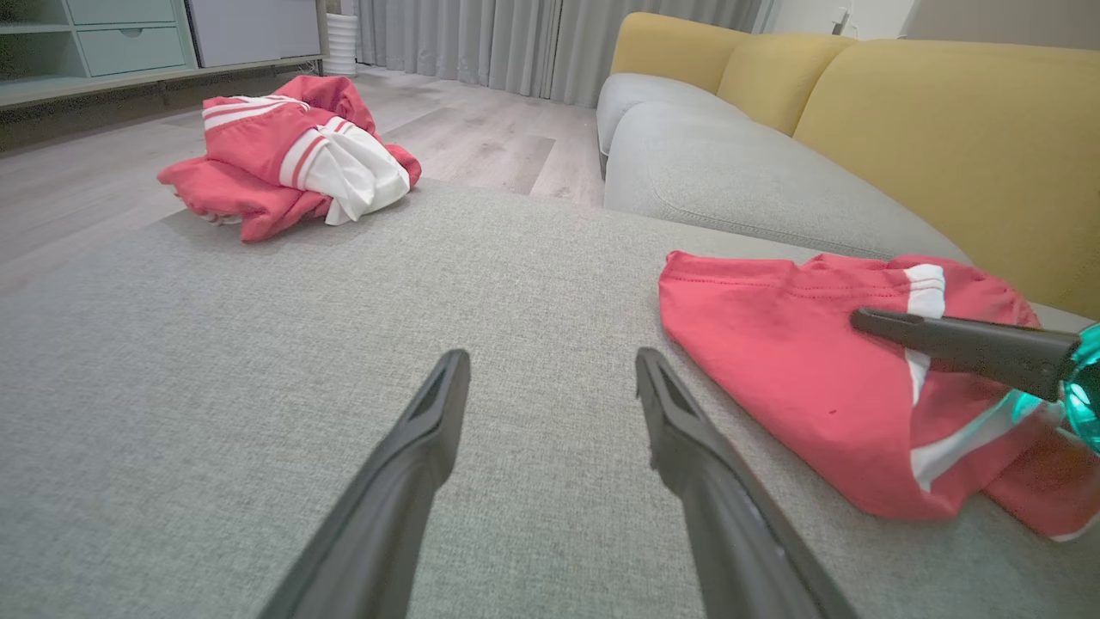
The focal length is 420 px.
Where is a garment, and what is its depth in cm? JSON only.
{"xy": [296, 164], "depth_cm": 27.8}
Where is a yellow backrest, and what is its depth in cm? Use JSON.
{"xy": [956, 121], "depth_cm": 78.6}
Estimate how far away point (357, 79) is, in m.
2.769
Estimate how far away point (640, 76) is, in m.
2.279
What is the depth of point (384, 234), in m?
0.304
